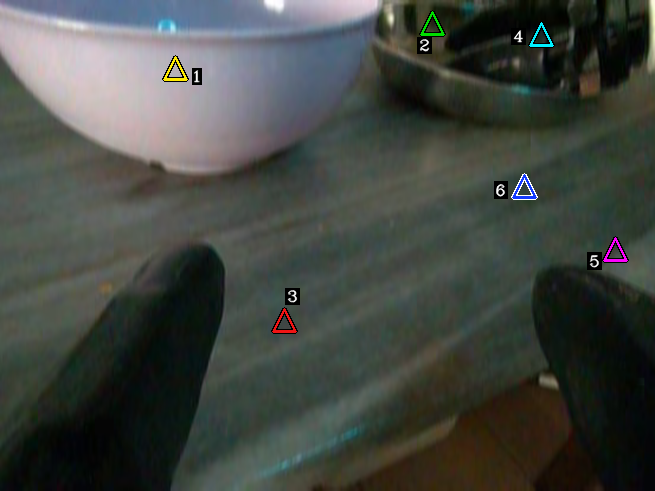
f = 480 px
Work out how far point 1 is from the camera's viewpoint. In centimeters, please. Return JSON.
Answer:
{"answer_cm": 14.8}
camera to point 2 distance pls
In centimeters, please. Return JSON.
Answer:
{"answer_cm": 33.3}
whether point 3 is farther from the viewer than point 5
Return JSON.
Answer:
{"answer": false}
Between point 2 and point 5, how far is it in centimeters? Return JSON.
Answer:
{"answer_cm": 21.2}
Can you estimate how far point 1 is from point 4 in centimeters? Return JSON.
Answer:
{"answer_cm": 21.3}
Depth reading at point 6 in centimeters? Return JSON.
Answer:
{"answer_cm": 23.0}
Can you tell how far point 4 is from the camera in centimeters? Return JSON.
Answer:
{"answer_cm": 26.3}
